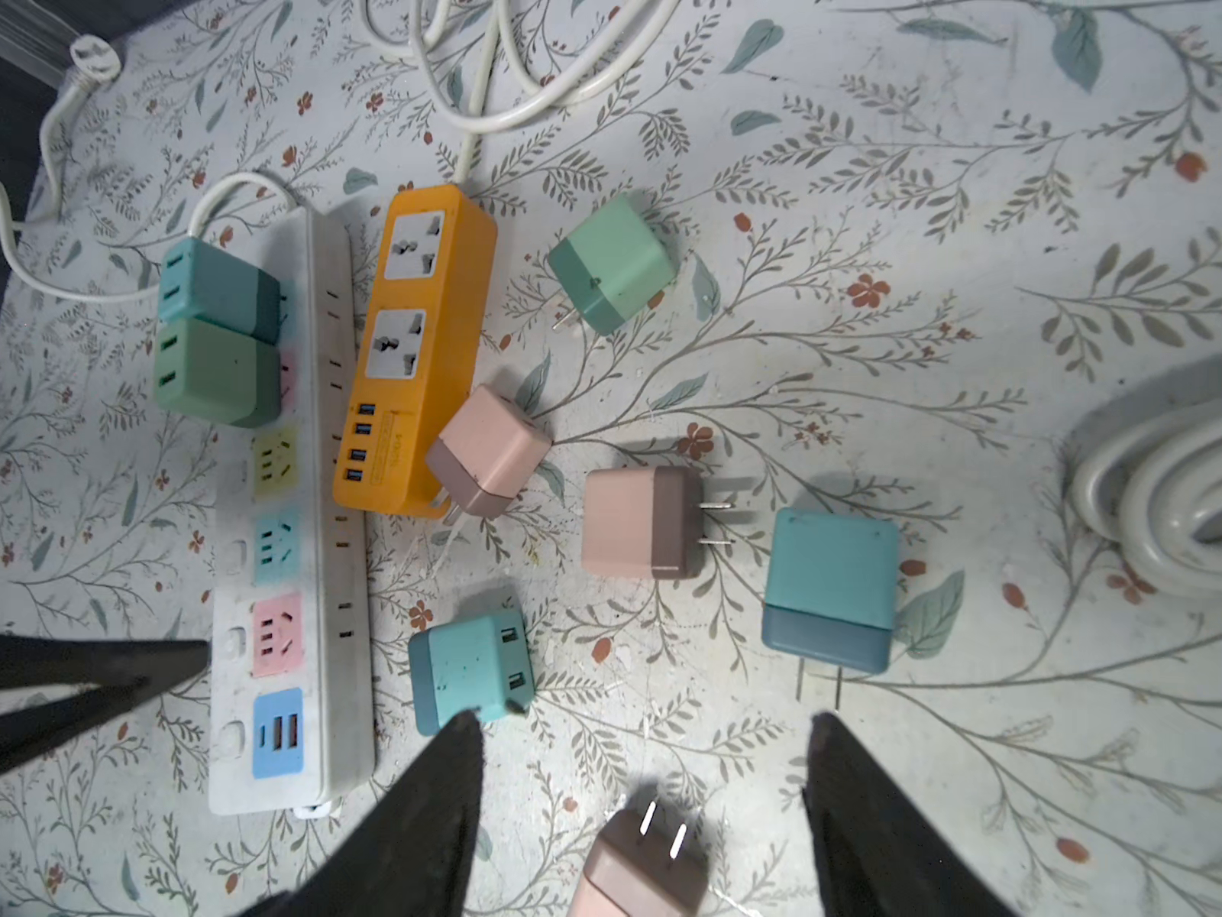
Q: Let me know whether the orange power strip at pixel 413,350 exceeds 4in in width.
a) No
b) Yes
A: a
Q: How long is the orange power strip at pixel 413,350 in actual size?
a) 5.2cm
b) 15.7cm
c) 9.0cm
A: b
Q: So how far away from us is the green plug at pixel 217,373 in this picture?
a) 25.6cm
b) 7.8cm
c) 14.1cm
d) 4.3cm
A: a
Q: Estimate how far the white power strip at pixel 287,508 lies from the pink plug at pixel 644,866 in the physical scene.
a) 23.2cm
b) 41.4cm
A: a
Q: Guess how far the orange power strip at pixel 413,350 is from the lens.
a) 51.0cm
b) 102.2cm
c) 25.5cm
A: c
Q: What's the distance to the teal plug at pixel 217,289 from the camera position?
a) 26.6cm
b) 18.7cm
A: a
